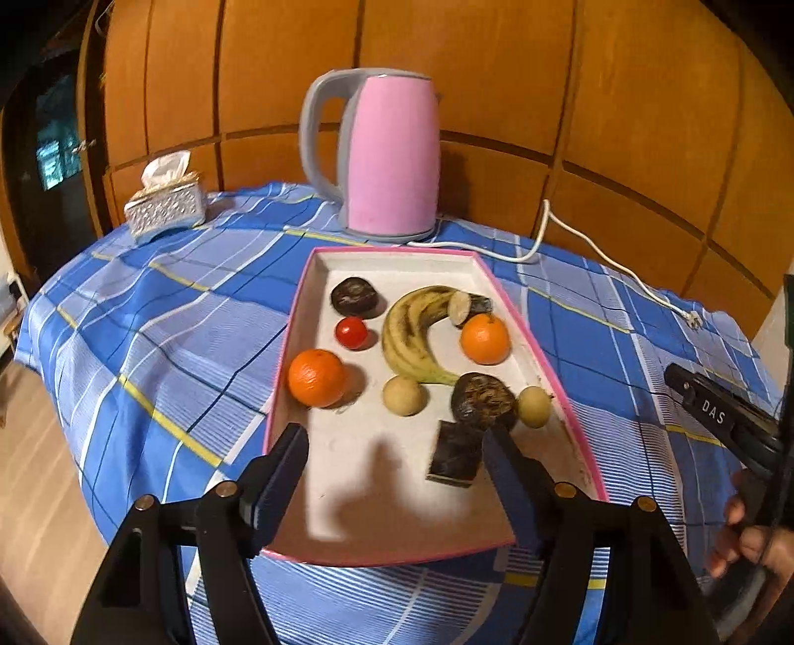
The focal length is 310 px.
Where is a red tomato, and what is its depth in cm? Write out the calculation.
Pixel: (351, 332)
Opposite edges: (339, 321), (363, 344)
Size in the image = √((363 − 339)² + (344 − 321)²) = 33 px
Actual size ≈ 2.6 cm
Depth = focal length × actual size / size in the image = 310 × 2.6 / 33 = 24.4 cm
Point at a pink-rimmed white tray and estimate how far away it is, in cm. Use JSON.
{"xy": [365, 504], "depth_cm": 15.3}
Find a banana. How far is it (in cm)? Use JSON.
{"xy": [403, 339], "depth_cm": 22.2}
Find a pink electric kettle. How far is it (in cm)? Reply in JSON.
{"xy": [387, 155], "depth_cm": 31.9}
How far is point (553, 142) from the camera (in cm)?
38.4
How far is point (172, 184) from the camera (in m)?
0.40
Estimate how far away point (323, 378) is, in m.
0.18
